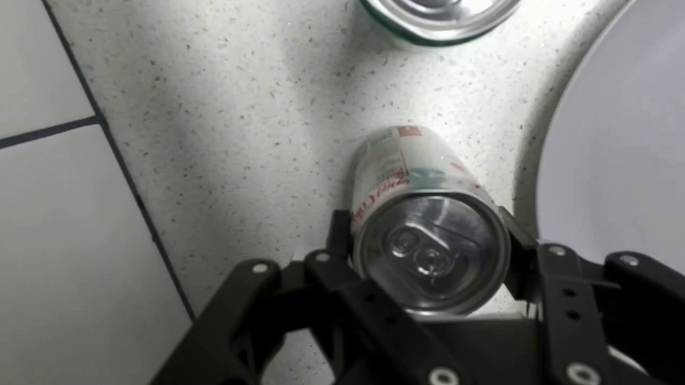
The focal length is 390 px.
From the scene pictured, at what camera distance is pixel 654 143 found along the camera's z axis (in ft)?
0.69

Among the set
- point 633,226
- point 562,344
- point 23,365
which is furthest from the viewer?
point 633,226

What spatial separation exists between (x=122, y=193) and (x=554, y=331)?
0.808ft

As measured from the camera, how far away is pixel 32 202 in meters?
0.18

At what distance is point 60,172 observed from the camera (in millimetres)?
203

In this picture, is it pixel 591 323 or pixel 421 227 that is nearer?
pixel 591 323

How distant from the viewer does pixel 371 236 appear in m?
0.15

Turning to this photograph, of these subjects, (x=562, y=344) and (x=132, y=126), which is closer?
(x=562, y=344)

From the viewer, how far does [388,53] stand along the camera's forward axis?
0.695 ft

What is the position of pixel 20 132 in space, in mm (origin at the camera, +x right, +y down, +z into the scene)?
(-155, -26, 186)

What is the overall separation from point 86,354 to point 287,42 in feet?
0.62

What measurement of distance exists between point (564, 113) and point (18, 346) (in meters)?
0.27

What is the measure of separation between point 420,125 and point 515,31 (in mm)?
67

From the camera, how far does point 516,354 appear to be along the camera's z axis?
3.24 inches

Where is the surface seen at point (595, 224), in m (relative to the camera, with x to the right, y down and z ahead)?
(0.146, 0.021, 0.229)

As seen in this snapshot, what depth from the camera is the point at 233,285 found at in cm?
10.7

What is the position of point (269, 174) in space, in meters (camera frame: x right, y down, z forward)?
(-0.047, -0.008, 0.241)

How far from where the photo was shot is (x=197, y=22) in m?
0.21

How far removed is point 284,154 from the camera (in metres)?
0.24

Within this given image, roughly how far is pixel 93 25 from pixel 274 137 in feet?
0.39

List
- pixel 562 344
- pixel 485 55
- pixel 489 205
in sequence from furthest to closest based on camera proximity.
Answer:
pixel 485 55, pixel 489 205, pixel 562 344

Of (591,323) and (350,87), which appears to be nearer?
(591,323)

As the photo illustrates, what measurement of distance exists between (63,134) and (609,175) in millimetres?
301
